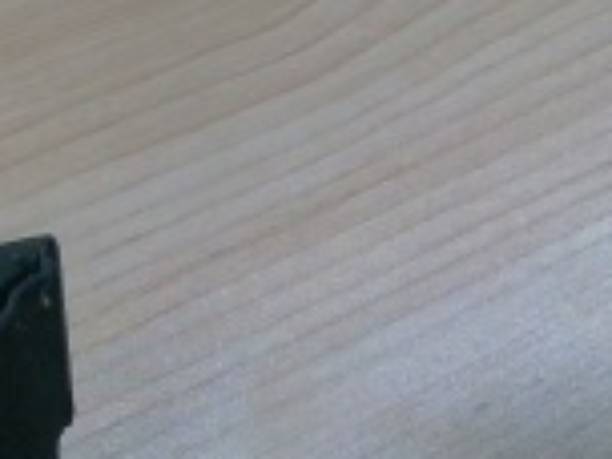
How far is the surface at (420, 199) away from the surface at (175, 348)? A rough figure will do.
The distance is about 2 in.

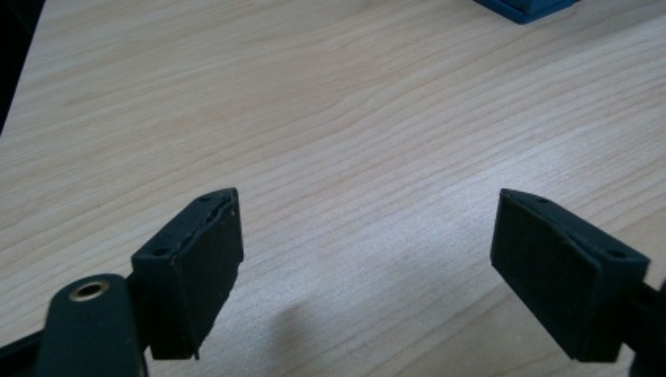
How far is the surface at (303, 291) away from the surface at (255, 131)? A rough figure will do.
The distance is about 4 in.

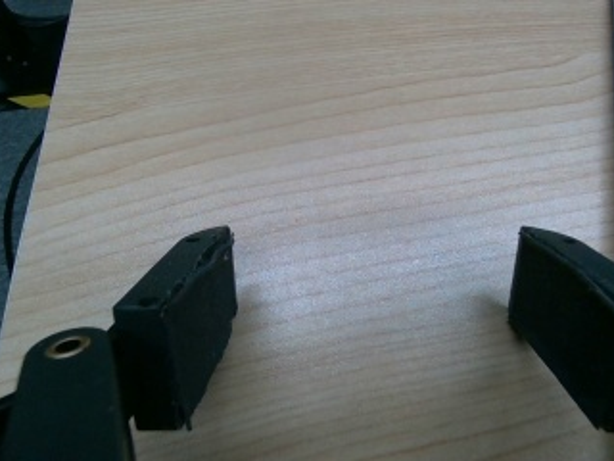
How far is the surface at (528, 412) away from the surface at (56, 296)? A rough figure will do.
The distance is about 5 in.

